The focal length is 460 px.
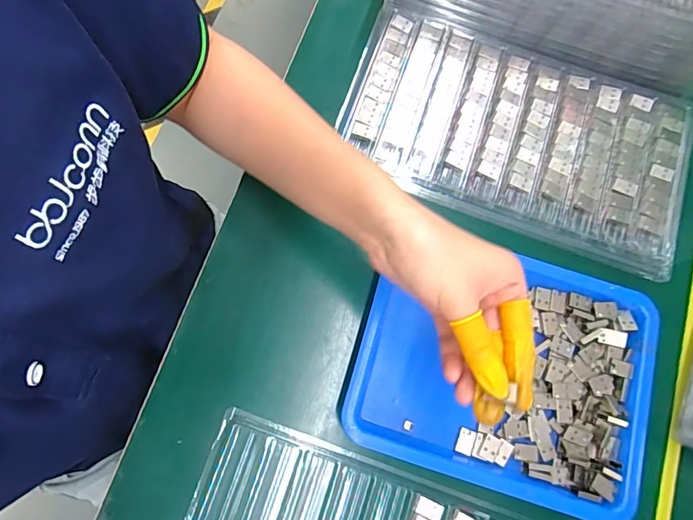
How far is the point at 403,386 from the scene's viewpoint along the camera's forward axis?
0.367 m

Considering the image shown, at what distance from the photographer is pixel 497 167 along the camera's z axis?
404mm

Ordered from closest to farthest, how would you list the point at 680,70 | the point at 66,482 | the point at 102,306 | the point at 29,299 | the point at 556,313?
the point at 29,299
the point at 102,306
the point at 556,313
the point at 680,70
the point at 66,482

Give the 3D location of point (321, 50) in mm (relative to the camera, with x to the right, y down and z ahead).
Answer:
(-25, -198, 433)

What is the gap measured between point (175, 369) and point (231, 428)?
6.2 cm

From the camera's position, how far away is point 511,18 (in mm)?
420

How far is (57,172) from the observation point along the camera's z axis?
0.638 ft

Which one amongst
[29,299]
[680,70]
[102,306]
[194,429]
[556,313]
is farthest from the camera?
[680,70]

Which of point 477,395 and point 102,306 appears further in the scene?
point 477,395

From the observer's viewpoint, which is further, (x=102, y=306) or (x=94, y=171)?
(x=102, y=306)

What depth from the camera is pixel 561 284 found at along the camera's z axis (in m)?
0.380

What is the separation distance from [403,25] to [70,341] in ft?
1.242

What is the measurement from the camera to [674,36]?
1.285 feet

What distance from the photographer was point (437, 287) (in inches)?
10.72

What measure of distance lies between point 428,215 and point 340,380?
15.5 cm

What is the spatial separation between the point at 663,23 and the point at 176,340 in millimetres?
461

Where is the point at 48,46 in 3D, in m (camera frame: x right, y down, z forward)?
(-0.121, -0.087, 0.178)

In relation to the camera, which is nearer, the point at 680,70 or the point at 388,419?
the point at 388,419

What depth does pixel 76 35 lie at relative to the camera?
0.191 m

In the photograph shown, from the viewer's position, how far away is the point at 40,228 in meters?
0.193

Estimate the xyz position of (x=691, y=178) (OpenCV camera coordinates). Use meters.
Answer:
(0.301, -0.072, 0.428)

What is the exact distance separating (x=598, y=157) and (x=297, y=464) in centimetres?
35.8

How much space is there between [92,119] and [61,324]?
0.101 metres
